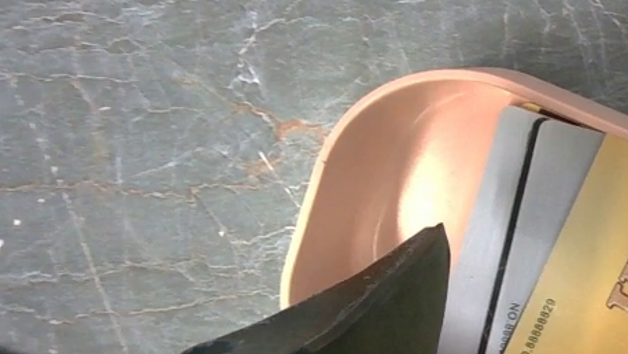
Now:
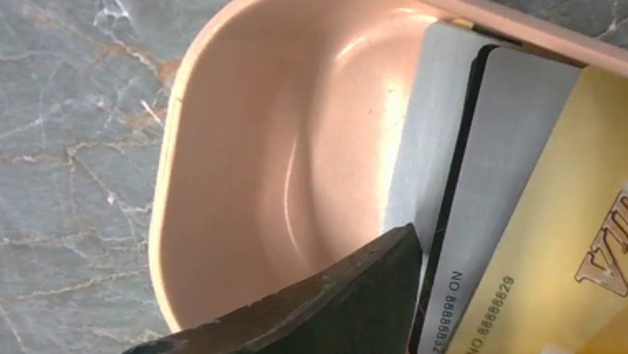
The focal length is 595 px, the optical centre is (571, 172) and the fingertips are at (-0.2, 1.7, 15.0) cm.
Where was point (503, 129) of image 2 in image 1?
[550, 185]
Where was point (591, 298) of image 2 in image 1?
[621, 323]
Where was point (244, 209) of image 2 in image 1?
[345, 249]
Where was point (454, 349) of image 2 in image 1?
out of view
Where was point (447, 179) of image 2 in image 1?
[508, 225]
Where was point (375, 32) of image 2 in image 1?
[466, 112]
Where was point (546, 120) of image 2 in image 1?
[579, 173]
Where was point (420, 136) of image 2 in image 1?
[494, 196]
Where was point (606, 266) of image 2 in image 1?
out of view
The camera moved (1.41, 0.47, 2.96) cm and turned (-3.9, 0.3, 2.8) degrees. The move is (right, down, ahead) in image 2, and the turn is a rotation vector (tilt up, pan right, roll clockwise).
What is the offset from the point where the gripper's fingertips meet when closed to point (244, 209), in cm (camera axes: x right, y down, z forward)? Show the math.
Same point in image 1: (345, 249)
Lens distortion: small
Corrected for the turn = (345, 249) rotated by (3.9, -0.3, -2.8) degrees = (346, 219)
Parallax in x = 346 − 244 = 102 px
Pixels from centre = 346 − 571 = -225 px
Depth = (focal length × move right − pixels from centre × move ahead) / parallax = (595 × 1.41 − (-225) × 2.96) / 102 = (838.95 − (-666)) / 102 = 1504.95 / 102 = 14.8 cm
Right of the camera = (x − centre x) × depth / focal length = (244 − 571) × 14.8 / 595 = -8.1 cm
Down from the camera = (y − centre y) × depth / focal length = (209 − 172) × 14.8 / 595 = 0.9 cm
Offset = (right, down, depth) − fingertips = (-8.1, 0.9, 14.8) − (-0.2, 1.7, 15.0) = (-7.9, -0.8, -0.2) cm
Is that point where the fingertips would close? no
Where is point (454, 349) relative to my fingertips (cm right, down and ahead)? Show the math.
Same point in image 1: out of view, so can't triangulate
Estimated depth ≈ 15.2 cm
Right of the camera = (x − centre x) × depth / focal length = (454 − 571) × 15.2 / 595 = -3.0 cm
Down from the camera = (y − centre y) × depth / focal length = (349 − 172) × 15.2 / 595 = 4.5 cm
Offset = (right, down, depth) − fingertips = (-3.0, 4.5, 15.2) − (-0.2, 1.7, 15.0) = (-2.8, 2.8, 0.2) cm
Is that point where the fingertips would close? no
